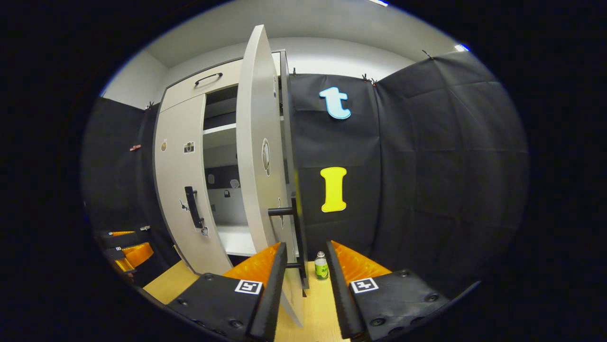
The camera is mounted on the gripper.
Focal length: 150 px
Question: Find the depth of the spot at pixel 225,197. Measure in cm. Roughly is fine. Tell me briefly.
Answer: The spot at pixel 225,197 appears at a camera distance of 58 centimeters.

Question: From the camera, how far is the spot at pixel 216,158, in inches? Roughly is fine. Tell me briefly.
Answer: The z-distance from the camera to the spot at pixel 216,158 is 21 inches.

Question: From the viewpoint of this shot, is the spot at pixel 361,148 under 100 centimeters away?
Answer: Yep

